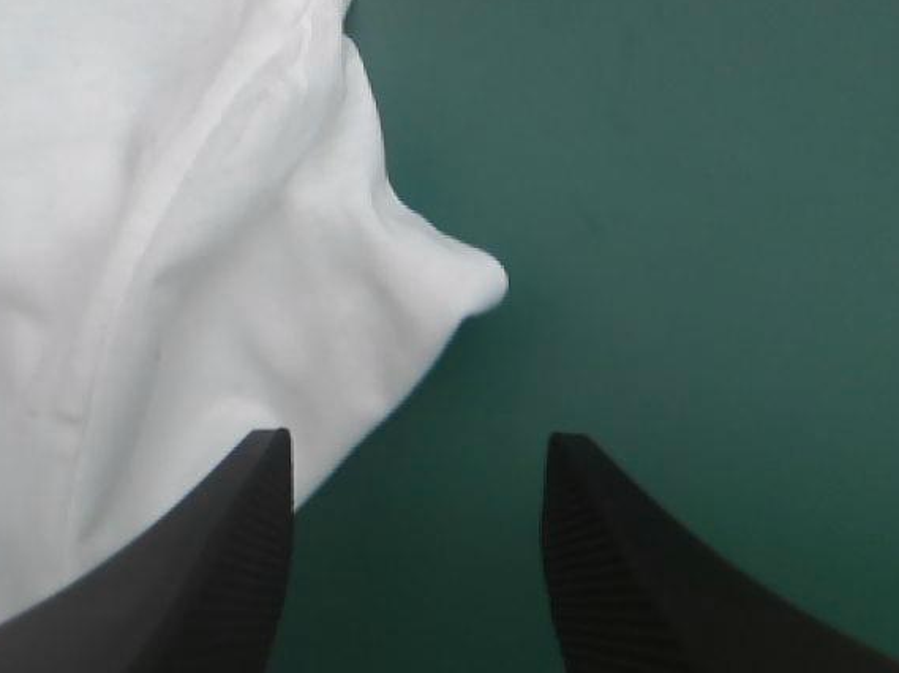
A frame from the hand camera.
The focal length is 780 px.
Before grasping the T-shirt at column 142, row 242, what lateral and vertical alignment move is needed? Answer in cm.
left 6.5 / up 1.6
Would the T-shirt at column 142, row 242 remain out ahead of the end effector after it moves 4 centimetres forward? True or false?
True
